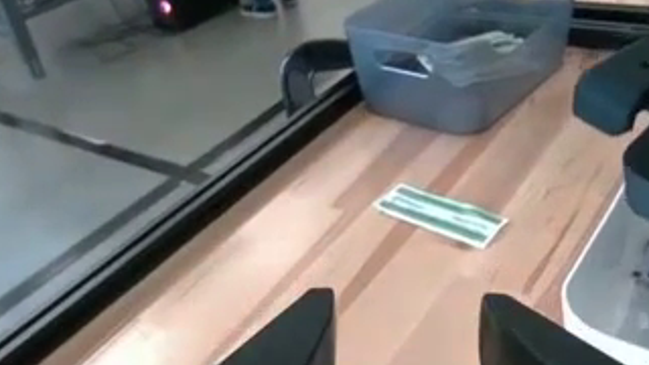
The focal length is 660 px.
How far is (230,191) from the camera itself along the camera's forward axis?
1.660ft

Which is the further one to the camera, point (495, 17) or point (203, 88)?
point (203, 88)

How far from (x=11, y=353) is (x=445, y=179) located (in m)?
0.31

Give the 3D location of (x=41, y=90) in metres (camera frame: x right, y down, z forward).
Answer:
(-1.352, -0.439, 3.243)

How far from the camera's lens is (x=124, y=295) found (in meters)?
0.44

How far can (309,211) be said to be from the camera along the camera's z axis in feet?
1.58

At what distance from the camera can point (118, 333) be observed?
0.41 meters

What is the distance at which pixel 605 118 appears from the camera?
0.33 m

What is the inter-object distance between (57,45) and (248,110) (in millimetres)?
1643

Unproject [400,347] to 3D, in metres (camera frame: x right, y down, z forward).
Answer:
(0.042, 0.091, 0.356)

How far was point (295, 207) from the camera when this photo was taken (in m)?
0.49

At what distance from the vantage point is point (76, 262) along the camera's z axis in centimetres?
200.1

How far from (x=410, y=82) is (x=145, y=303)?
0.27 metres

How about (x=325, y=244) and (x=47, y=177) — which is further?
(x=47, y=177)

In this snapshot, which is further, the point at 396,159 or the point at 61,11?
the point at 61,11

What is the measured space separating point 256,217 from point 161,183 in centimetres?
189.7

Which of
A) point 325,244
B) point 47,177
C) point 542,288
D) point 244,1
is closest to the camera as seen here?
point 542,288

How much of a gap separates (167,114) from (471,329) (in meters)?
2.57

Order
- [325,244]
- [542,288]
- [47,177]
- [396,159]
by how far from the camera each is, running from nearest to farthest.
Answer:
[542,288] < [325,244] < [396,159] < [47,177]

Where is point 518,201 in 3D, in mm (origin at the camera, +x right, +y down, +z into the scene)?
(135, 14, 450)

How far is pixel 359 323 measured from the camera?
376mm

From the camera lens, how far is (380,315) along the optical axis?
1.247ft

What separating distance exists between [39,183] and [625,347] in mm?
2498
